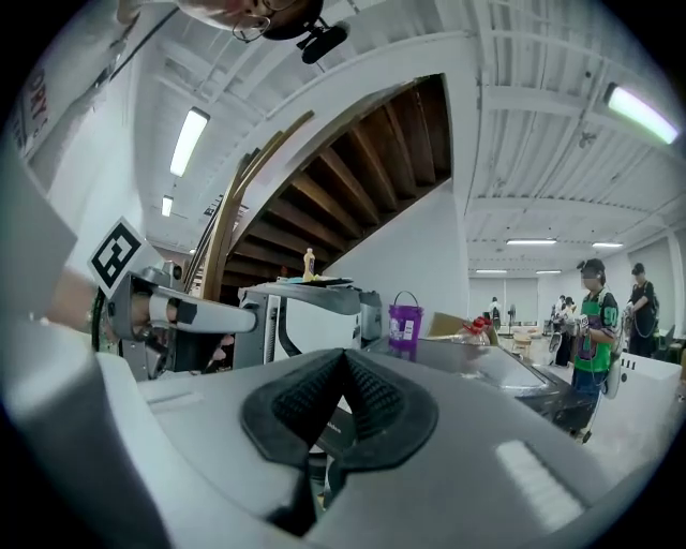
In this picture, how far from the camera is point (323, 197)? In m, please. No need to be exact. Tell me briefly.
1.3 metres from the camera.
How much farther off is point (491, 293) than point (315, 264)? In m, please. No need to be exact. Tell me briefly.
2.2 metres more distance.
Guess how far point (324, 218) is from the lens. In m, please. No need to be exact. Tell me briefly.
1.6 metres.
distance from camera to point (457, 256)? In m, please. No need to be exact. Tell me briefly.
1.6 metres or so.
For point (245, 314) and point (349, 280), whose distance to the camera is larger? Tell me briefly.
Point (349, 280) is further away.
Estimate how far point (349, 280) lies from point (324, 218) in the physical scene. In m, please. No need to be exact. Tell me briefly.
Just about 0.9 metres.
